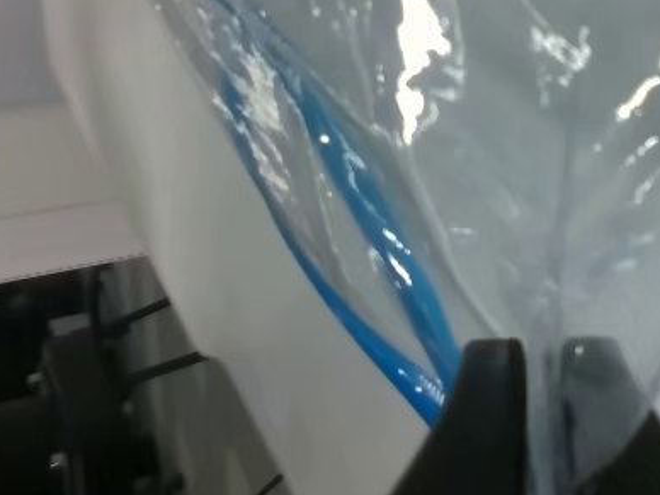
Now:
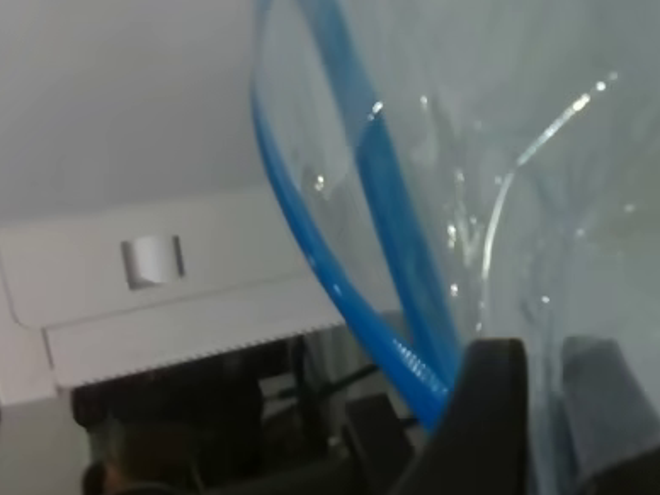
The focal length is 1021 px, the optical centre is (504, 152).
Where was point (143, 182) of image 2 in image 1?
out of view
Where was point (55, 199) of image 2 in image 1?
out of view
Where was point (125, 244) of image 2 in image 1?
out of view
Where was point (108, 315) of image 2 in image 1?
out of view
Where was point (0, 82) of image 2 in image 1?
out of view
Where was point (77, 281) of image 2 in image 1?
out of view
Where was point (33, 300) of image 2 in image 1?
out of view
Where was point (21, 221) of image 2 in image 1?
out of view
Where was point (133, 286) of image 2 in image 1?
out of view
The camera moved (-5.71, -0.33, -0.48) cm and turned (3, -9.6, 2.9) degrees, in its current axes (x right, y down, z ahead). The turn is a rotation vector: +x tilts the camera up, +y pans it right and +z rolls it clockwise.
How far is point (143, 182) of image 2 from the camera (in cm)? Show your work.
Same point in image 1: out of view, so can't triangulate
Depth by eye ≈ 81.7 cm
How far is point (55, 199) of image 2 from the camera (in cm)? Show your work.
Same point in image 1: out of view, so can't triangulate
Depth by eye ≈ 78.2 cm
